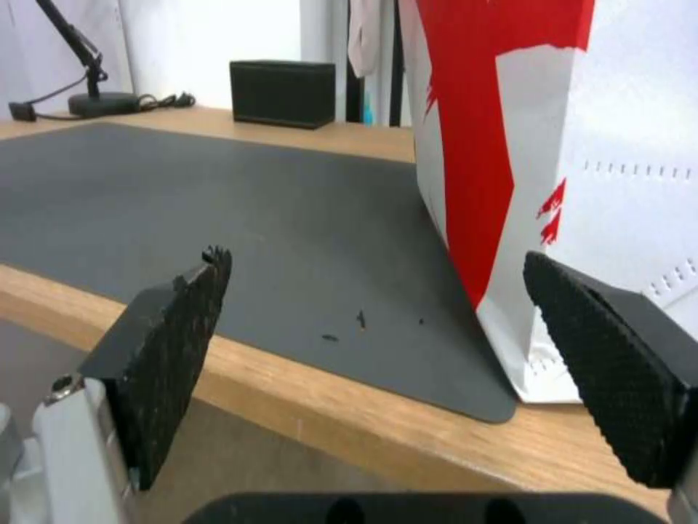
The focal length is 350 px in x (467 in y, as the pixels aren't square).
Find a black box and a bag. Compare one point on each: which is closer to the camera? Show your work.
Black box: pixel (280, 93), depth: about 73.2 cm
Bag: pixel (553, 108), depth: about 15.2 cm
Compare the depths: 15.2 < 73.2
Closer: bag
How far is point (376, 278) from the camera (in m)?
0.304
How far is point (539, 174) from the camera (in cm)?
16.3
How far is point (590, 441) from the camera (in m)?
0.186
